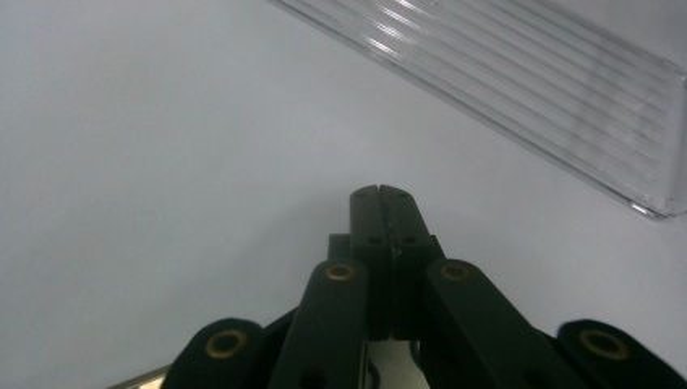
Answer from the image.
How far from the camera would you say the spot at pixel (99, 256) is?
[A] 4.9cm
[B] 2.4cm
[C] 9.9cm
C
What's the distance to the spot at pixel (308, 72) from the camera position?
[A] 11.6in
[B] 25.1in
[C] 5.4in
C
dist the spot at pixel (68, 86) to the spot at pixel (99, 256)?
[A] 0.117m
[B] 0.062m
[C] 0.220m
B
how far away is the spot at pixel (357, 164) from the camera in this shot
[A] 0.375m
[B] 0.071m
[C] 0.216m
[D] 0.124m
D
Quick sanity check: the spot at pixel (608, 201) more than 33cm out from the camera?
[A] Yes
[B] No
B
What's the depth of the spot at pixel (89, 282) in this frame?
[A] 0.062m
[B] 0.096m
B
